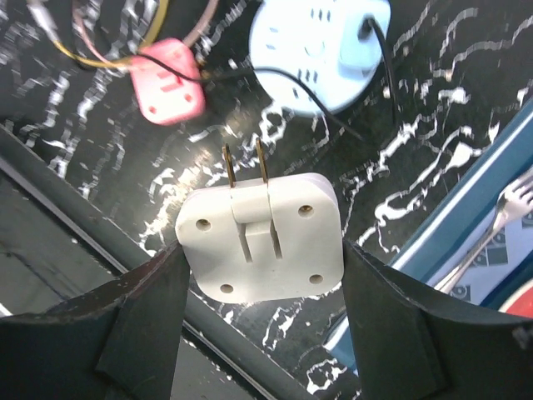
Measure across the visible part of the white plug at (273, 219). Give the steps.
Real size ≈ 6.3 cm
Endpoints: (176, 230), (338, 213)
Size in the image = √((338 − 176)² + (230 − 213)²) = 163 px
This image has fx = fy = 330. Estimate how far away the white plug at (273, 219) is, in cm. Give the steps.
Distance from the camera = focal length × real size ÷ size in the image = 330 × 6.3 ÷ 163 = 12.8 cm
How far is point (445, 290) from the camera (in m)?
0.28
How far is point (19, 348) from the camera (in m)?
0.05
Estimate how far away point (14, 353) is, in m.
0.05
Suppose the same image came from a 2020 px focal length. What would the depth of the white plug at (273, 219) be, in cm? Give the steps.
Distance from the camera = focal length × real size ÷ size in the image = 2020 × 6.3 ÷ 163 = 78.1 cm
